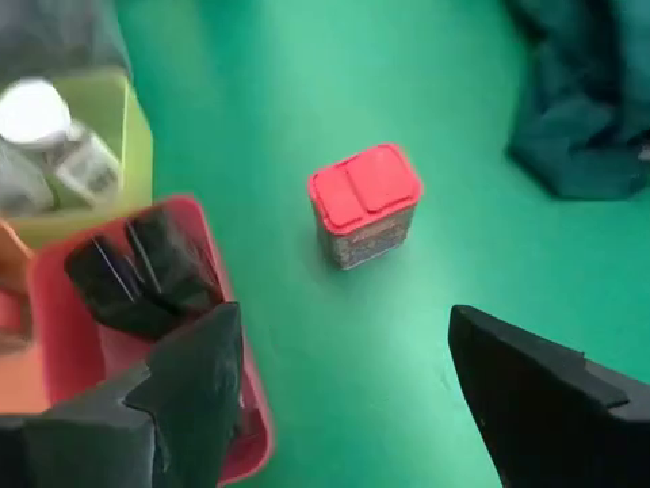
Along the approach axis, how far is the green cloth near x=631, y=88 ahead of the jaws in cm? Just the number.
24.0
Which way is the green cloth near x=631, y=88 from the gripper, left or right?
right
